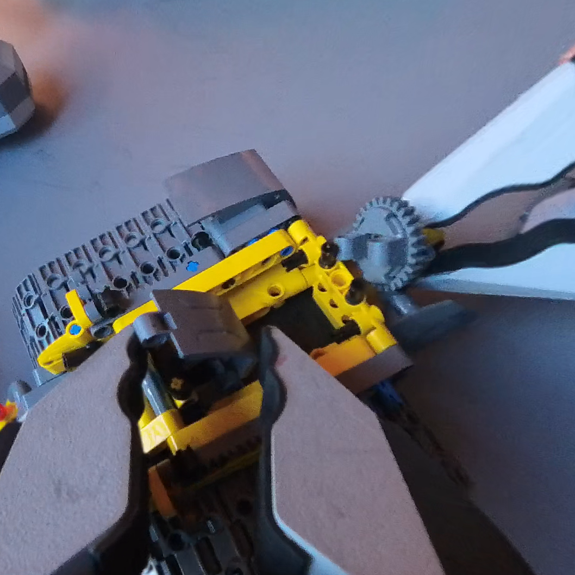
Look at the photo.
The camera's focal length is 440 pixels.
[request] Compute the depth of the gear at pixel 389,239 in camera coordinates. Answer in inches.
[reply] around 6.0 in
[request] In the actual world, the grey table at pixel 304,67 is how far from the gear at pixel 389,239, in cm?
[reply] around 18.4 cm
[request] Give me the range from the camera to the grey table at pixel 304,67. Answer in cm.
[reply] around 29.7 cm
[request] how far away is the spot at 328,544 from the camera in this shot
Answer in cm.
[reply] around 6.4 cm
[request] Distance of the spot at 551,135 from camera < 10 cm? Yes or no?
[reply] no
